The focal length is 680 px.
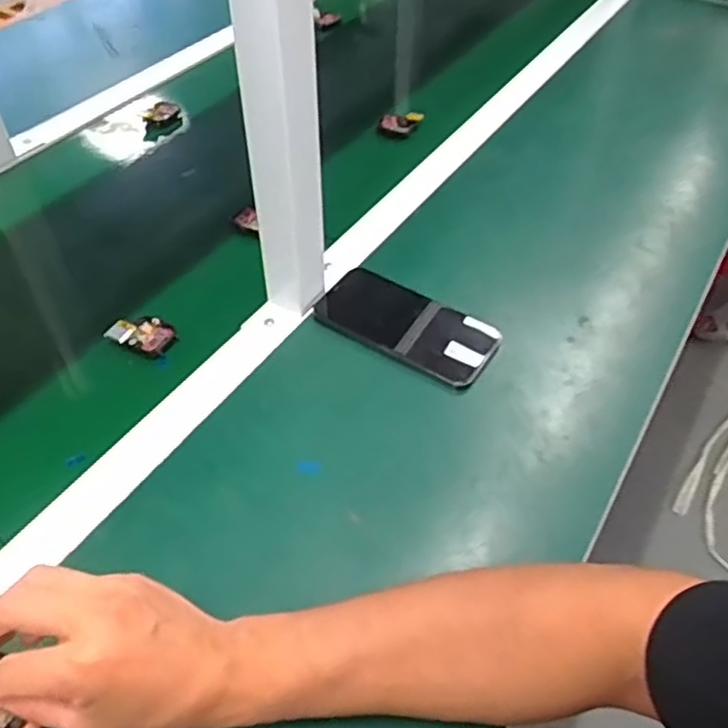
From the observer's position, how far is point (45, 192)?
0.79m

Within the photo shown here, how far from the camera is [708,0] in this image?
43.71 inches

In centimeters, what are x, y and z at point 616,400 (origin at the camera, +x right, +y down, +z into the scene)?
(20.4, 2.9, 55.5)

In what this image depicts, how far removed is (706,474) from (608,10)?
799 millimetres

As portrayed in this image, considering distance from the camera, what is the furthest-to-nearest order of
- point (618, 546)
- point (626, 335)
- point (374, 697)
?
point (618, 546) > point (626, 335) > point (374, 697)

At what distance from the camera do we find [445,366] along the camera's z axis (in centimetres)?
56.8

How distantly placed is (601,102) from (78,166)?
721 mm

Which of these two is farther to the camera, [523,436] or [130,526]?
[523,436]

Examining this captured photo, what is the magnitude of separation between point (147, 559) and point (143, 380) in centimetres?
15.6

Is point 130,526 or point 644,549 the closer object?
point 130,526

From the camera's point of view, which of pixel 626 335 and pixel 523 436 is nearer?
pixel 523 436

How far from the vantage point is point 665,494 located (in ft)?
3.91

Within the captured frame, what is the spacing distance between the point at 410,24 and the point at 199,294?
934mm

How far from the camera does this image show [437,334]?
22.77 inches

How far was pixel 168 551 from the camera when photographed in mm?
477

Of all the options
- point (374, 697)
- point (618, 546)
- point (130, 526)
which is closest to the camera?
point (374, 697)

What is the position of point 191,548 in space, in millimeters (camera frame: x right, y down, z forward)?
(-121, 129, 479)

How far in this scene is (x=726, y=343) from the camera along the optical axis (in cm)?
139.8

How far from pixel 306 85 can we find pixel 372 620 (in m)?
0.36

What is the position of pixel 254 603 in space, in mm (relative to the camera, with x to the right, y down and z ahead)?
(-73, 161, 459)

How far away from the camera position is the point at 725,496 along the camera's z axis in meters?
1.23

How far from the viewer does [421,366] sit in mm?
574

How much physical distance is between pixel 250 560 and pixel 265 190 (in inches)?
10.96
